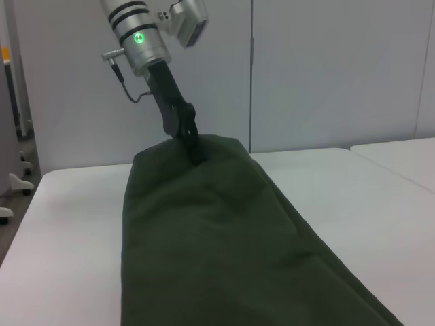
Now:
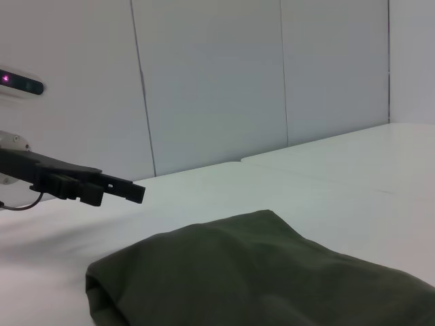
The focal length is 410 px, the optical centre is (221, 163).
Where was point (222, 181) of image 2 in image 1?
[319, 175]
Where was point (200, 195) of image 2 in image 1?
[287, 190]
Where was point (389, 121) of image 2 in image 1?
out of view
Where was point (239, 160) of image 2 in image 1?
[348, 148]
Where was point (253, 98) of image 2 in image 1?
[381, 77]
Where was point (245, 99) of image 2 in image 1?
[370, 78]
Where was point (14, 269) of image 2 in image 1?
[79, 244]
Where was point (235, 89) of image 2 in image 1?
[359, 65]
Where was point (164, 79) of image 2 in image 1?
[275, 48]
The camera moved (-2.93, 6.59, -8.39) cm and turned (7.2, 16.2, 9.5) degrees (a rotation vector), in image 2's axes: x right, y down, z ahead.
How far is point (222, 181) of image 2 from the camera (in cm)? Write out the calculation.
In image 1: (319, 175)
Lens distortion: small
Without the rotation = (319, 175) rotated by (-7.2, -16.2, -9.5) degrees = (207, 219)
Parallax in y = 219 − 181 = 38 px
Pixels from centre = 219 − 163 = 56 px
Depth = (focal length × move down − pixels from centre × move ahead) ÷ parallax = (410 × 6.59 − 56 × (-8.39)) ÷ 38 = (2701.9 − (-469.84)) ÷ 38 = 3171.74 ÷ 38 = 83.5 cm
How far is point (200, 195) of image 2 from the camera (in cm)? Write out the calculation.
In image 1: (287, 190)
Lens distortion: small
Without the rotation = (287, 190) rotated by (-7.2, -16.2, -9.5) degrees = (179, 240)
Parallax in y = 240 − 195 = 45 px
Pixels from centre = 240 − 163 = 77 px
Depth = (focal length × move down − pixels from centre × move ahead) ÷ parallax = (410 × 6.59 − 77 × (-8.39)) ÷ 45 = (2701.9 − (-646.03)) ÷ 45 = 3347.93 ÷ 45 = 74.4 cm
